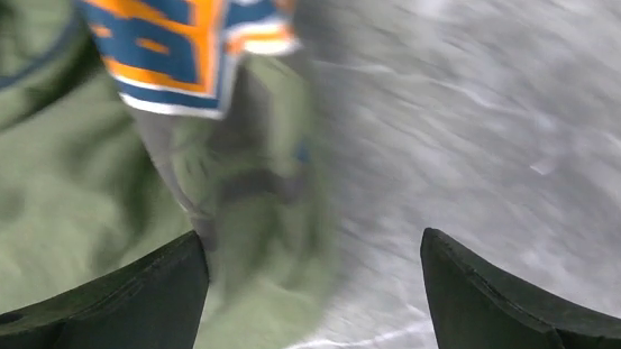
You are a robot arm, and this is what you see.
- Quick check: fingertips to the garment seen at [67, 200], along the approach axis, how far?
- 5cm
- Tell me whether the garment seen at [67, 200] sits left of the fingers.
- yep
